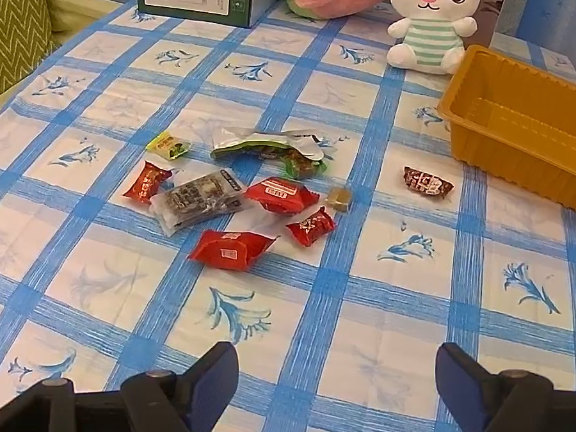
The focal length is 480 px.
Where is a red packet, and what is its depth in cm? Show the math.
Position in the image: (226, 250)
Edge pixels: (229, 269), (235, 232)
Span in the image = sqrt((235 - 229)^2 + (269 - 232)^2) = 37 px
Real span: about 3.1 cm
Distance = focal length * real span / span in the image = 480 * 3.1 / 37 = 40.2 cm
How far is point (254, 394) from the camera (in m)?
0.324
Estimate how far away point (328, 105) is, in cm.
56.3
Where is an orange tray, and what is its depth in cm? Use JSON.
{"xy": [521, 123], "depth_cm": 59.8}
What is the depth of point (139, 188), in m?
0.424
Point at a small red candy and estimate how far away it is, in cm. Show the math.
Position in the image: (319, 224)
Edge pixels: (295, 237), (328, 214)
Span in the image = sqrt((328 - 295)^2 + (237 - 214)^2) = 40 px
Real span: about 3.6 cm
Distance = focal length * real span / span in the image = 480 * 3.6 / 40 = 43.2 cm
